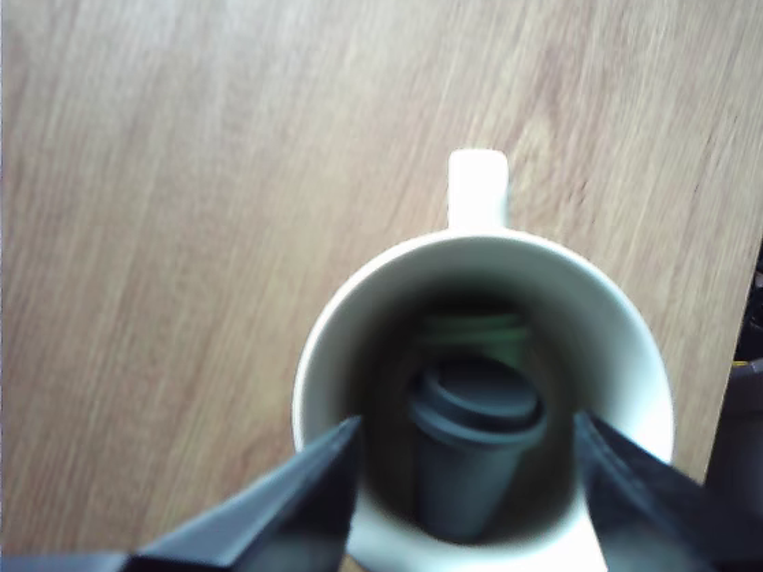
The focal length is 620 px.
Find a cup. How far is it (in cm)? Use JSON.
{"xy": [591, 356], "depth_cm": 16.8}
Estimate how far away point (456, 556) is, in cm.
14.5
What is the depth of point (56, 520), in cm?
20.7
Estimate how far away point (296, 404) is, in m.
0.135
